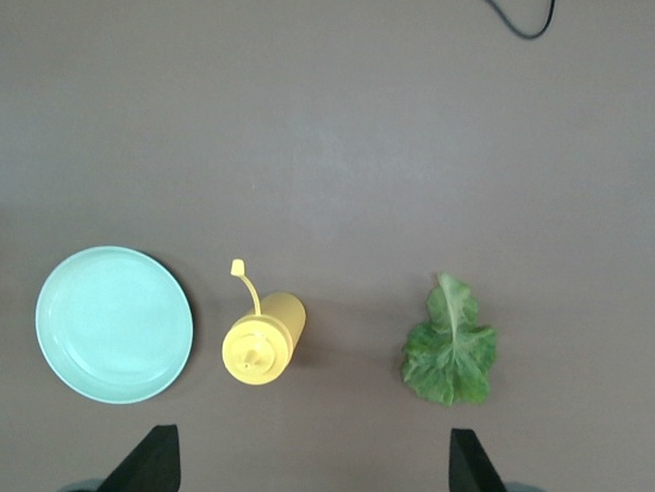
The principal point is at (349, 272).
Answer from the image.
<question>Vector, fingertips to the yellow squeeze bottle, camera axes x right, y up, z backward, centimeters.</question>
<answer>(-7.0, -0.4, -25.3)</answer>
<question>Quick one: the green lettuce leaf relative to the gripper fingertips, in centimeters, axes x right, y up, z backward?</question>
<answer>(13.2, -3.6, -40.0)</answer>
